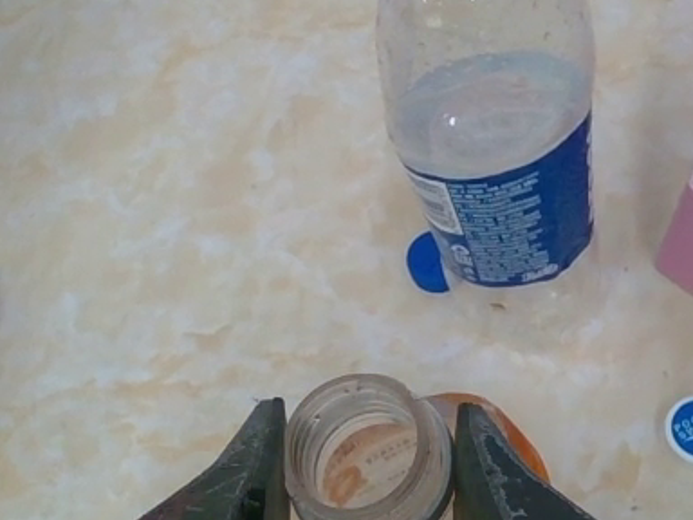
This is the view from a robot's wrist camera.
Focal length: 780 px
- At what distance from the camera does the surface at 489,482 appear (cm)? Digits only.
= 10.1
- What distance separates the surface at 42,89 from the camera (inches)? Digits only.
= 21.5
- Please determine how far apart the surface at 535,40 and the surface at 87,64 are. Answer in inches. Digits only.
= 16.4
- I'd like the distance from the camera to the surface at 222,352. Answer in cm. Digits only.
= 40.6
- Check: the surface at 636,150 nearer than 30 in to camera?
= yes
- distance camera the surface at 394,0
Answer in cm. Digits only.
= 20.4
